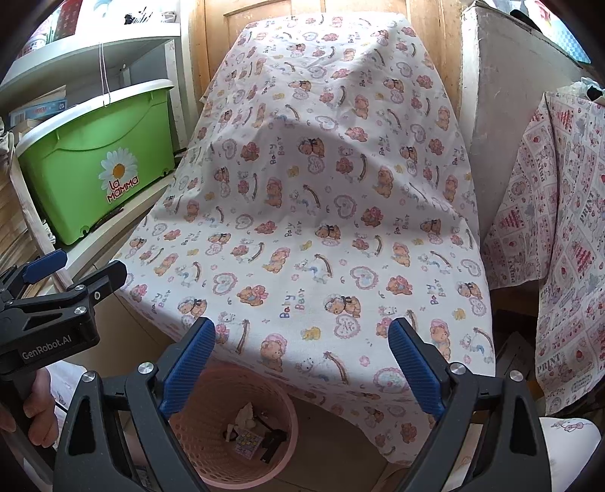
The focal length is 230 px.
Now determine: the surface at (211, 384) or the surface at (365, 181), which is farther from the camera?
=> surface at (211, 384)
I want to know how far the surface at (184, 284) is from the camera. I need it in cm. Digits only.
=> 26.7
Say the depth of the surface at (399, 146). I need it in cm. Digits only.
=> 31.2
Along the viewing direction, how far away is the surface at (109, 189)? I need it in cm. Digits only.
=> 37.6
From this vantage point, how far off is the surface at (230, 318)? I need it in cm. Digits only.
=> 22.6
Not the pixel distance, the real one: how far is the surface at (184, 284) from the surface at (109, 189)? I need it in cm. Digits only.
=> 36.0
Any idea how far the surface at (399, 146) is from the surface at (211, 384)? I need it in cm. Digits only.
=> 55.2
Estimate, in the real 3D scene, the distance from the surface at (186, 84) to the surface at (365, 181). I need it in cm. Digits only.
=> 54.1
